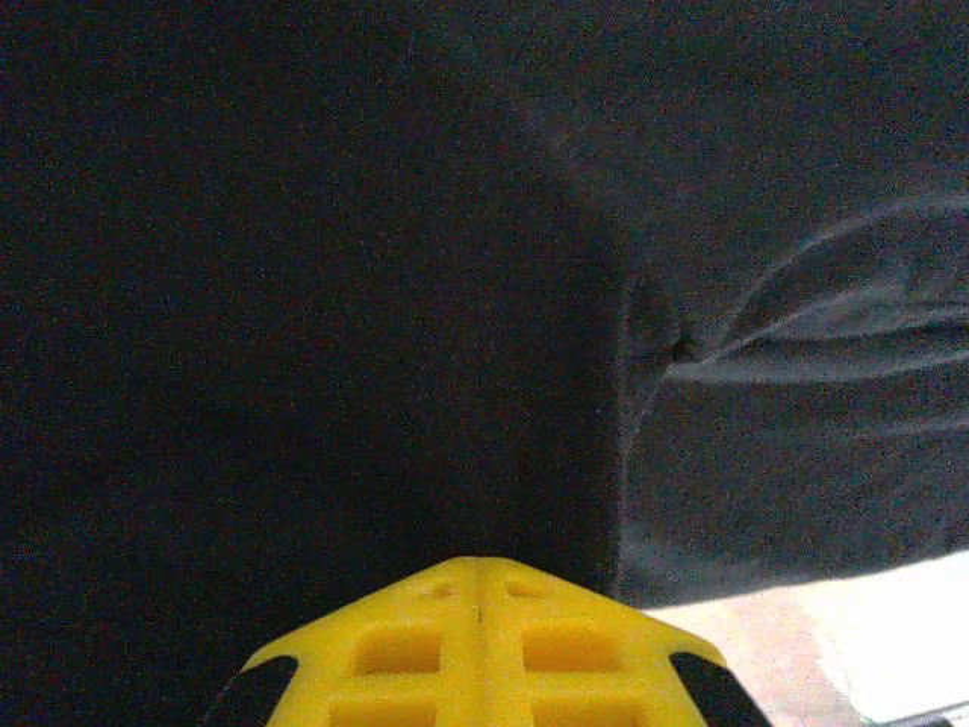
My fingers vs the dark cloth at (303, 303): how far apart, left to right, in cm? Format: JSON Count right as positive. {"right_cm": -3.0}
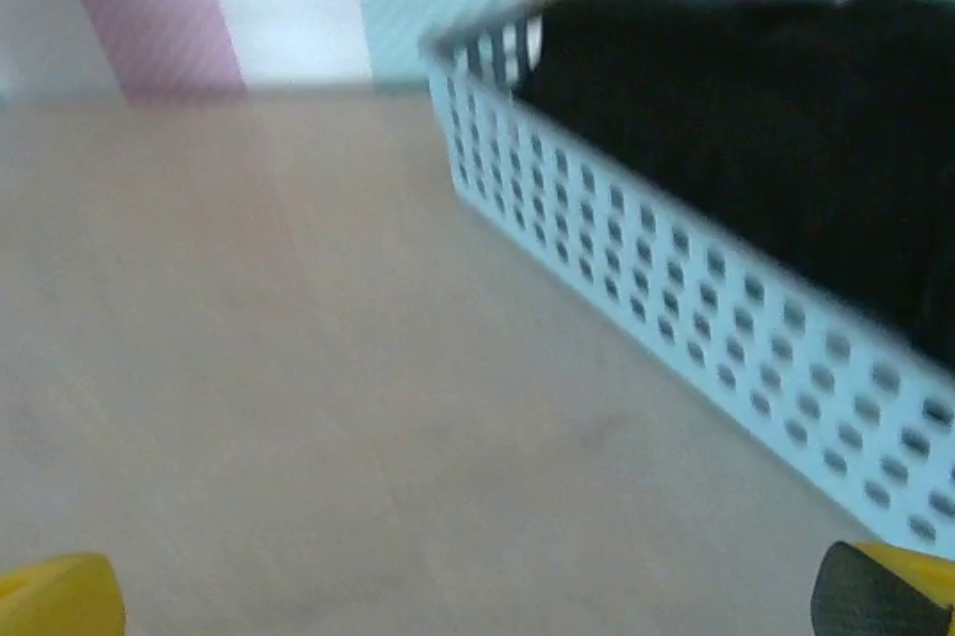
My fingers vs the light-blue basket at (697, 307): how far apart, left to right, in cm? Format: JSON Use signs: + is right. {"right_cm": 8.3}
